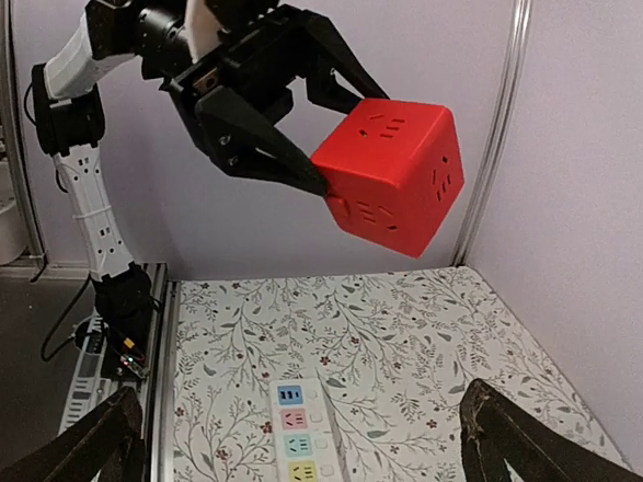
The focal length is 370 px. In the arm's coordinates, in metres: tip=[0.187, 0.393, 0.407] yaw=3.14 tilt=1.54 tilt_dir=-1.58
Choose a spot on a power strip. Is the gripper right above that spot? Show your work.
Power strip: at (306, 435)
Spot straight below the gripper: below the image
Gap right in the image ≈ 0.029 m
Gap up in the image ≈ 0.201 m
Image right, in the arm's axes = (cos(yaw), sin(yaw)) = (cos(3.14), sin(3.14)) = (-1.000, 0.002)
Image up, in the arm's axes = (-sin(yaw), cos(yaw)) = (-0.002, -1.000)
Move = gap right × image right + gap up × image up = 0.029 × (-1.000, 0.002) + 0.201 × (-0.002, -1.000) = (-0.029, -0.201) m
Target = tip + move = (0.187, 0.393) + (-0.029, -0.201) = (0.158, 0.192) m
Length of the move = √((-0.029)² + (-0.201)²) = 0.203 m
Lined up (within 0.02 m)? 0.203 ≥ 0.02, so no
